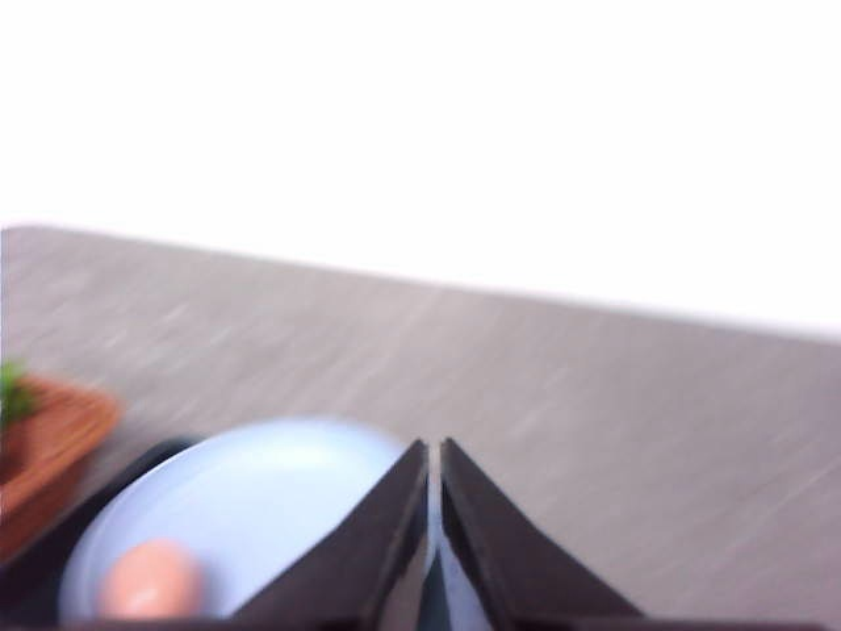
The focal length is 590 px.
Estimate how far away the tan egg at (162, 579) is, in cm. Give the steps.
Physical span ≈ 5.0 cm
Opposite edges: (104, 579), (200, 579)
Apparent span = 200 − 104 = 96 px
Depth = focal length × physical span ÷ apparent span = 590 × 5.0 ÷ 96 = 30.7 cm
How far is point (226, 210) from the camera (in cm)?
79.8
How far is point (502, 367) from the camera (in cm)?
57.9
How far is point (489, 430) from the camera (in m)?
0.490
